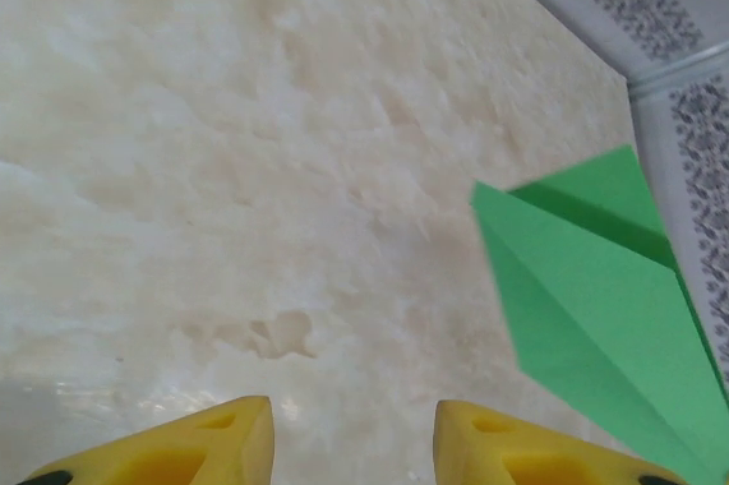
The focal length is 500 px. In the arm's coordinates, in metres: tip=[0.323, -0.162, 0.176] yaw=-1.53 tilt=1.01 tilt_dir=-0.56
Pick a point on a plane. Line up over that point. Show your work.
Plane: at (601, 294)
Where the gripper would land: (91, 411)
Gap right in the image ≈ 0.178 m
Gap up in the image ≈ 0.055 m
Image right, in the arm's axes = (cos(yaw), sin(yaw)) = (cos(-1.53), sin(-1.53)) = (0.041, -0.999)
Image up, in the arm's axes = (-sin(yaw), cos(yaw)) = (0.999, 0.041)
Move = gap right × image right + gap up × image up = 0.178 × (0.041, -0.999) + 0.055 × (0.999, 0.041) = (0.062, -0.176) m
Target = tip + move = (0.323, -0.162) + (0.062, -0.176) = (0.385, -0.338) m
Distance to move = √(0.062² + (-0.176)²) = 0.187 m
Lined up already (within 0.02 m)? 0.187 ≥ 0.02, so no
